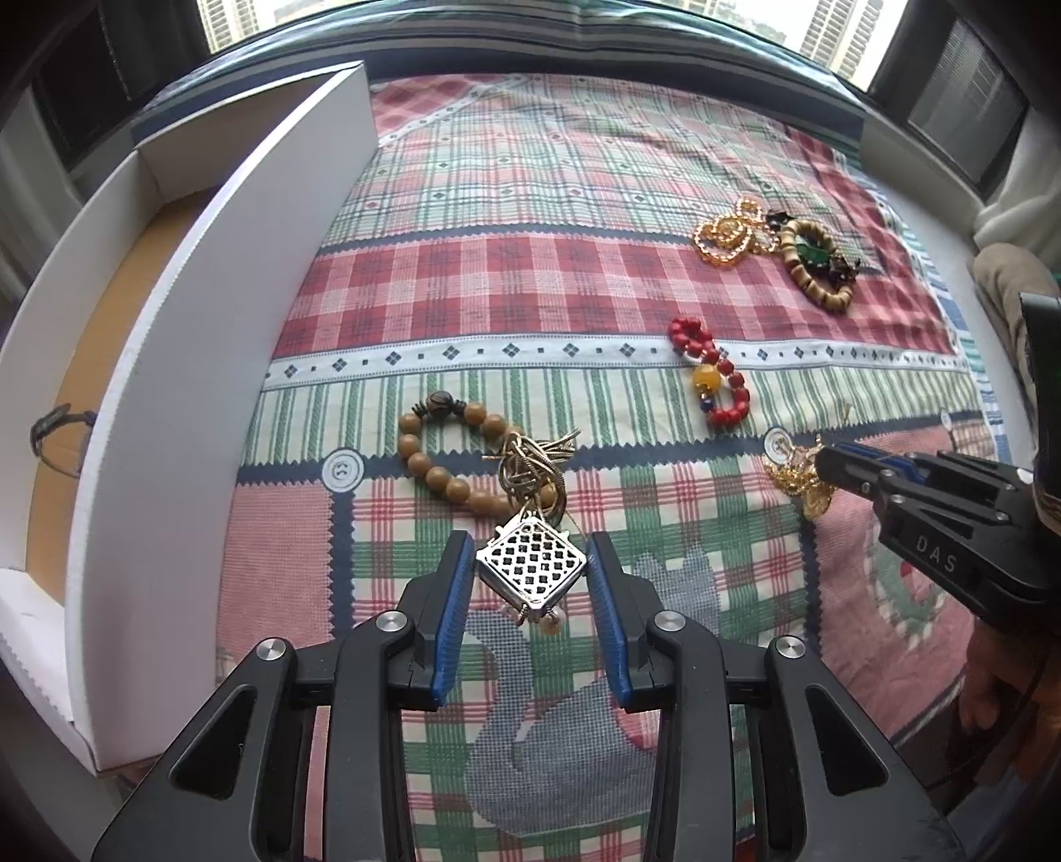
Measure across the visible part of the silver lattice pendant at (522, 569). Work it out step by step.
True span ≈ 2.6 cm
Edges: (500, 596), (557, 531)
Span in the image = √((557 − 500)² + (596 − 531)²) = 86 px
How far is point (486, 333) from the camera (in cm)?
22.3
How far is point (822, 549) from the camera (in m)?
0.184
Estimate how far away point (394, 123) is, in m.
0.319
